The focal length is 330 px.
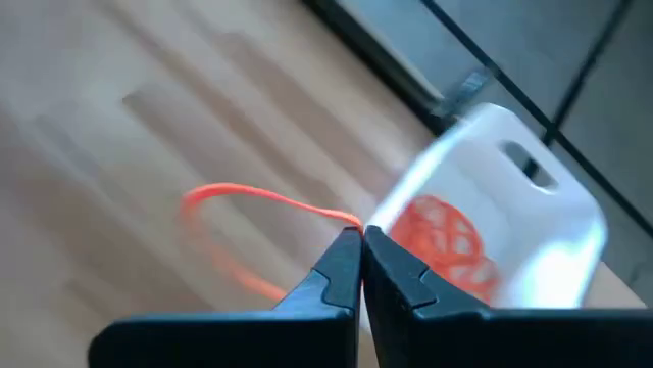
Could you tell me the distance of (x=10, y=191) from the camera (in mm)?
205

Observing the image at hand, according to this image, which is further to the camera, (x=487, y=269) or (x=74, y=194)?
(x=487, y=269)

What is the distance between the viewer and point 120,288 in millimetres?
212

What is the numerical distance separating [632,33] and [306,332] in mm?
3166

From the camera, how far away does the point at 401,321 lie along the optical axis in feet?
0.210

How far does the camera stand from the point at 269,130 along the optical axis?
27.2 centimetres

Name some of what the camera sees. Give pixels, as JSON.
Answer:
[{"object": "orange-band basket", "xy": [510, 221]}, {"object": "orange rubber band", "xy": [240, 221]}]

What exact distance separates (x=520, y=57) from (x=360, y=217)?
191.3cm

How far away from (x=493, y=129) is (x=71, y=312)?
318 millimetres

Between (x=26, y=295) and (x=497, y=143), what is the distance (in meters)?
0.343

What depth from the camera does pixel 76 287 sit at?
0.204 meters

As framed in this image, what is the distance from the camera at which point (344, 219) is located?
274mm

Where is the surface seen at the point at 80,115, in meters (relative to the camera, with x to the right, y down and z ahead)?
(-0.177, -0.048, 0.229)

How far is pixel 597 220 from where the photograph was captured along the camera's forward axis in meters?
0.259

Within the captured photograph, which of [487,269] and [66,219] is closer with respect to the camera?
[66,219]

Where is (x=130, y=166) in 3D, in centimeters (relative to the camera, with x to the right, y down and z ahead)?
(-14.3, -1.3, 23.1)

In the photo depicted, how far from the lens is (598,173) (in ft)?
5.748
